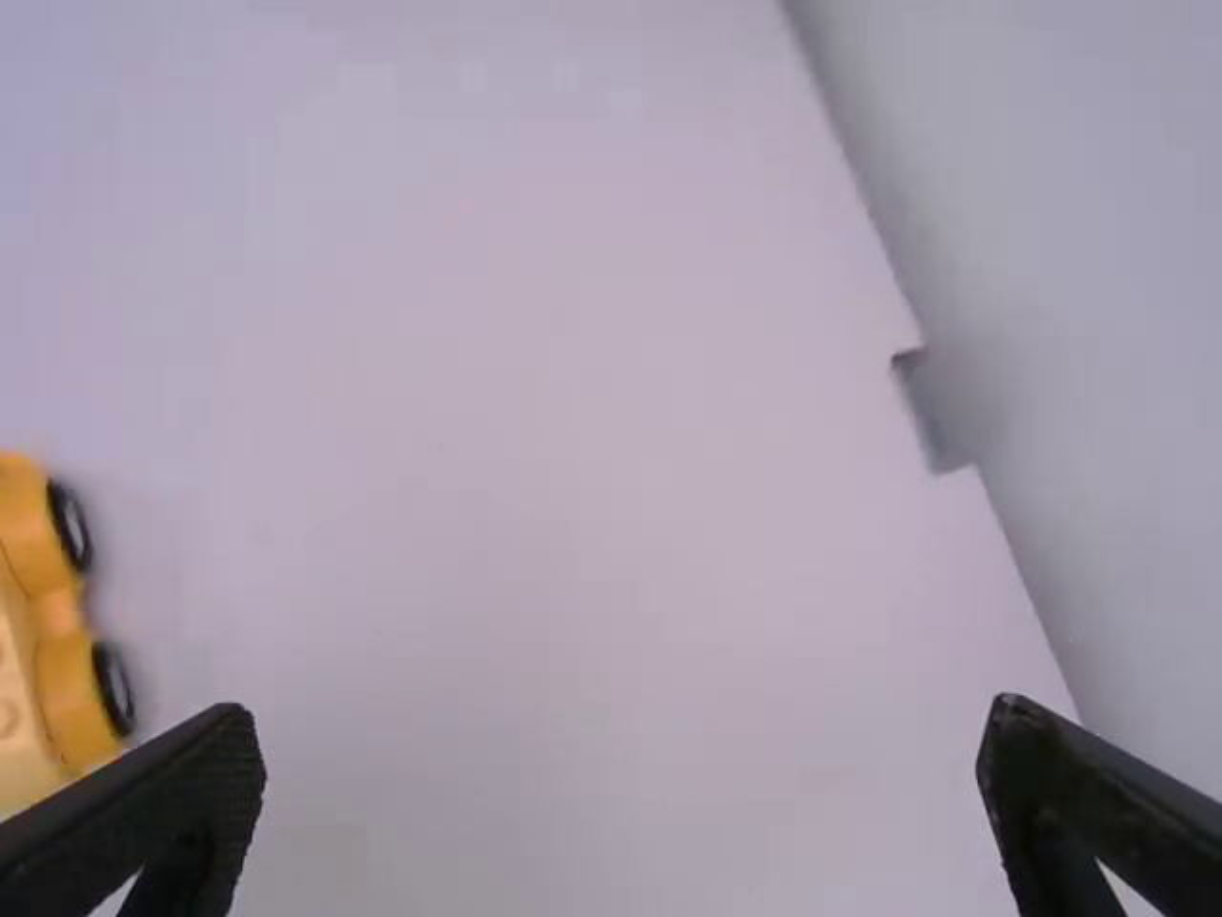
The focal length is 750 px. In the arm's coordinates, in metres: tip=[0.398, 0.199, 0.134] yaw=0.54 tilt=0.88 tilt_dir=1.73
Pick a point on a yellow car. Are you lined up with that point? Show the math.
Yellow car: pixel (65, 696)
Going straight down, the gripper lands at: (411, 740)
Error right in the image: about -0.092 m
Error up in the image: about 0.011 m
Image right, in the arm's axes = (cos(yaw), sin(yaw)) = (cos(0.54), sin(0.54)) = (0.858, 0.514)
Image up, in the arm's axes = (-sin(yaw), cos(yaw)) = (-0.514, 0.858)
Move = error right * image right + error up * image up = -0.092 * (0.858, 0.514) + 0.011 * (-0.514, 0.858) = (-0.085, -0.038) m
New position = tip + move = (0.398, 0.199) + (-0.085, -0.038) = (0.313, 0.161) m
Length of the move = sqrt((-0.085)^2 + (-0.038)^2) = 0.093 m
Lined up (within 0.02 m)? 0.093 >= 0.02, so no
